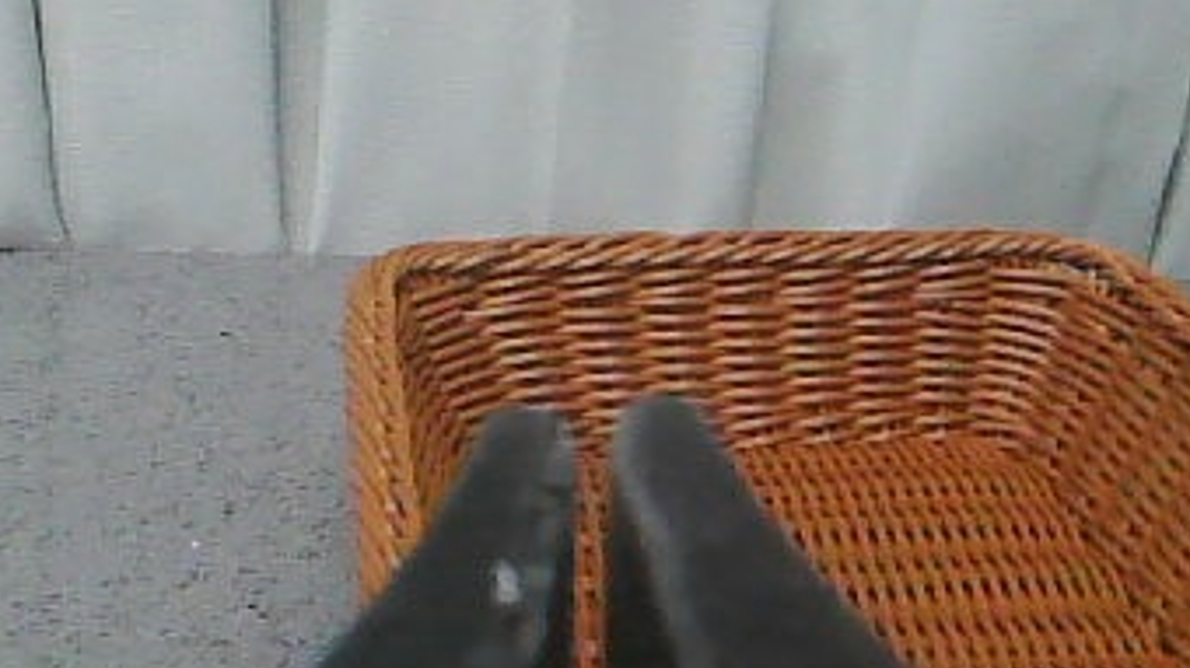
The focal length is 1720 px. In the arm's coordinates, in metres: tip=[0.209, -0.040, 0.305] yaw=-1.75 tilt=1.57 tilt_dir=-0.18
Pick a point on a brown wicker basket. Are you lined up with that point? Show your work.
Brown wicker basket: pixel (1146, 403)
Going straight down, the gripper lands: below the image
Gap right in the image ~ 0.181 m
Gap up in the image ~ 0.330 m
Image right, in the arm's axes = (cos(yaw), sin(yaw)) = (cos(-1.75), sin(-1.75)) = (-0.178, -0.984)
Image up, in the arm's axes = (-sin(yaw), cos(yaw)) = (0.984, -0.178)
Move = gap right * image right + gap up * image up = 0.181 * (-0.178, -0.984) + 0.330 * (0.984, -0.178) = (0.293, -0.237) m
Target = tip + move = (0.209, -0.040) + (0.293, -0.237) = (0.502, -0.277) m
Length of the move = sqrt(0.293**2 + (-0.237)**2) = 0.377 m
Lined up (within 0.02 m)? 0.377 >= 0.02, so no
